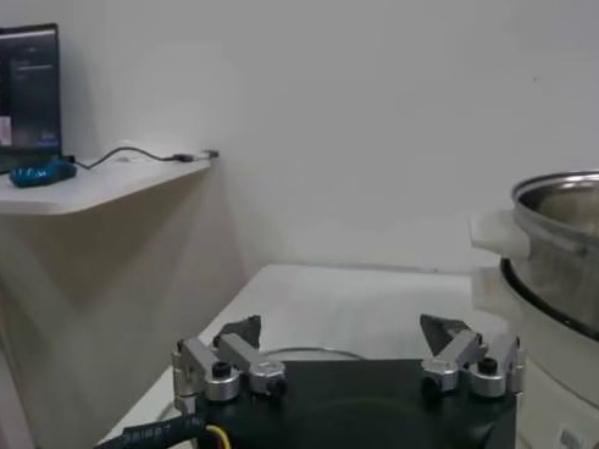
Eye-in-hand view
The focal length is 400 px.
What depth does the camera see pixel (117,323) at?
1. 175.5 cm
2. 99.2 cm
2
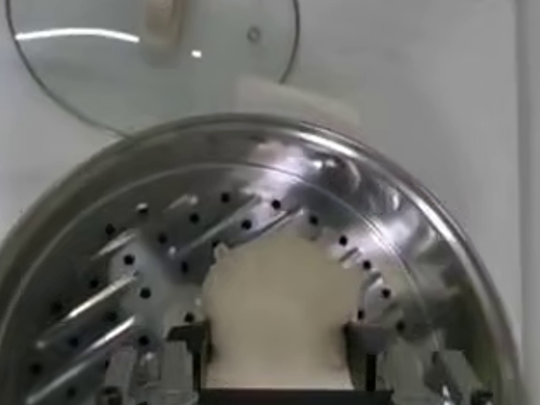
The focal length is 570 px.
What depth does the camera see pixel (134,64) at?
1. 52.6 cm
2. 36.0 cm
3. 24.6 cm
1
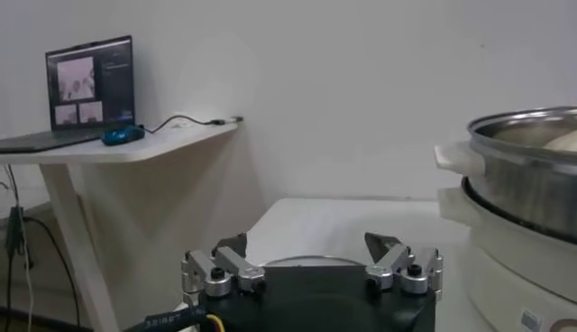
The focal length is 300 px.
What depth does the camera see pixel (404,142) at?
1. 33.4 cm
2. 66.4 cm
2
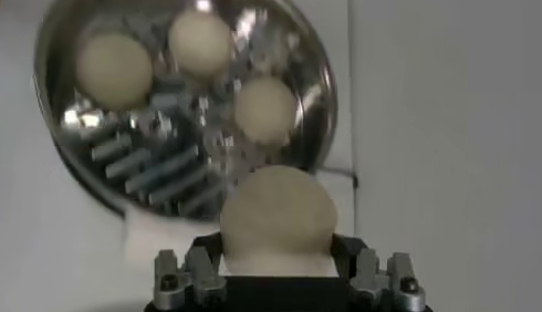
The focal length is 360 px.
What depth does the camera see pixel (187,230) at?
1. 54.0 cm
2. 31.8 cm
2
